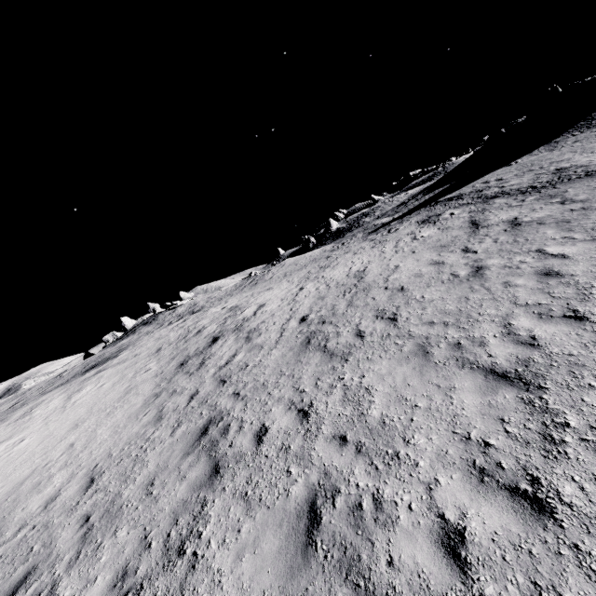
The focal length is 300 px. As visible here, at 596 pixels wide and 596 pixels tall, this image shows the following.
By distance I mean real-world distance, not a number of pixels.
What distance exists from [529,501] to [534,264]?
7.15m

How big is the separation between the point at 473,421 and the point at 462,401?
0.47 meters

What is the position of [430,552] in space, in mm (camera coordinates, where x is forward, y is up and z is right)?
(3471, -2966, 1546)

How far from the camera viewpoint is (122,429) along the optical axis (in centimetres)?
955

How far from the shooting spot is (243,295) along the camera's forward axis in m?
28.8

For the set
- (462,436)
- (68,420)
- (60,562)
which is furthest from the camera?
(68,420)

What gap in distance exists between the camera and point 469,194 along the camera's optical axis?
21.8 m

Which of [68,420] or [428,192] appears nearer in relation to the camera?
[68,420]

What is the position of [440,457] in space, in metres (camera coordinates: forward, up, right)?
(4.46, -2.39, 2.13)

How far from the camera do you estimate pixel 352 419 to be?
19.5 ft

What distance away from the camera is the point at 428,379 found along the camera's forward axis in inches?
239

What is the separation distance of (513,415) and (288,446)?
3968 millimetres

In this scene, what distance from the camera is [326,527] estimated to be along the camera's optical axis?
13.9ft

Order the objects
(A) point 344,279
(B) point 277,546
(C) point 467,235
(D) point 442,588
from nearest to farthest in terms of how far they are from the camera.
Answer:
(D) point 442,588, (B) point 277,546, (C) point 467,235, (A) point 344,279

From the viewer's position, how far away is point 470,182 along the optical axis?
2645 centimetres

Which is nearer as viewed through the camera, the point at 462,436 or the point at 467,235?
the point at 462,436

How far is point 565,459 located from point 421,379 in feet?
8.40

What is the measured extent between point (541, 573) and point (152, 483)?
6931 mm

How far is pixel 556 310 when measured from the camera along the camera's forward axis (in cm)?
631

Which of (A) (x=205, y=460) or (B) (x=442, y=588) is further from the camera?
(A) (x=205, y=460)

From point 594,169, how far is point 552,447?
16.5 m

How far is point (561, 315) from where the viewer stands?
613 centimetres

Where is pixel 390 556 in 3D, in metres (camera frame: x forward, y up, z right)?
(3.60, -3.12, 1.12)
